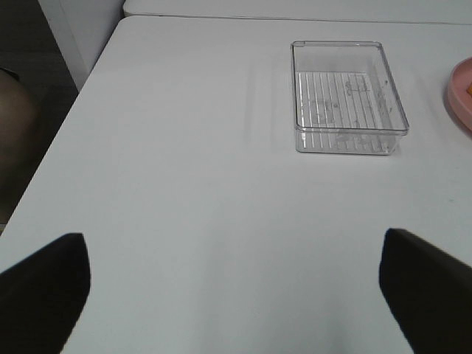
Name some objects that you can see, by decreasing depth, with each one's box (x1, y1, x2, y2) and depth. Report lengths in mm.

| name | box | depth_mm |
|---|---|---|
| clear plastic basket | [291, 41, 409, 155] | 542 |
| pink bowl | [447, 58, 472, 131] | 496 |

